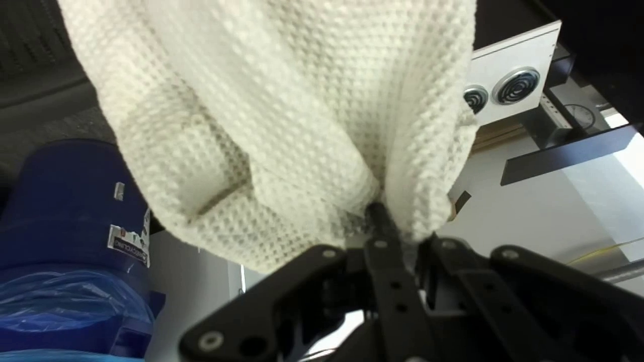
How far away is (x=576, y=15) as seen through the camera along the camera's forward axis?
1.269 m

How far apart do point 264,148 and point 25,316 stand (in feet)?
3.626

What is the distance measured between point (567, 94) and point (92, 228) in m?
1.629

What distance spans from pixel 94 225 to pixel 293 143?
4.166 feet

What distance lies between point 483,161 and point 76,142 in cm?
151.0

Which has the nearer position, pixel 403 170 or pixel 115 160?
pixel 403 170

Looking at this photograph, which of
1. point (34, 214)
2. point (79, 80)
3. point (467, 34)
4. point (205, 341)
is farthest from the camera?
point (34, 214)

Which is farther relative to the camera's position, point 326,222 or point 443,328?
point 326,222

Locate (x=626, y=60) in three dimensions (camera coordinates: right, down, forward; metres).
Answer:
(0.917, -0.370, 1.120)

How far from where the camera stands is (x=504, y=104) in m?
1.056

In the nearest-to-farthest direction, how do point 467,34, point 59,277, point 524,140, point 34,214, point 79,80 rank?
point 467,34
point 79,80
point 59,277
point 34,214
point 524,140

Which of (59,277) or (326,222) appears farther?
(59,277)

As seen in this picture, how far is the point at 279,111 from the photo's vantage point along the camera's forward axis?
140 millimetres

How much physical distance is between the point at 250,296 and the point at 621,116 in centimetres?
151.5

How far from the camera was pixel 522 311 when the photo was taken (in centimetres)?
8.7

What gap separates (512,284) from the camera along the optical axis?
0.374 ft

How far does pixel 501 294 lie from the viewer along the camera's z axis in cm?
9.4

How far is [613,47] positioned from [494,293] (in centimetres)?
143.4

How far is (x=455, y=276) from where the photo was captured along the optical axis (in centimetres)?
10.4

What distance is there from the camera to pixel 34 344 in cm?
92.0

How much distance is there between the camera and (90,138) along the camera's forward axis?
4.509 ft

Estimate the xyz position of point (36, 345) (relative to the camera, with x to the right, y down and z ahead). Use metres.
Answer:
(-0.714, 0.408, 0.922)

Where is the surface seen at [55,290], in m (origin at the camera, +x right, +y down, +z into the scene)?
(-0.719, 0.291, 0.992)
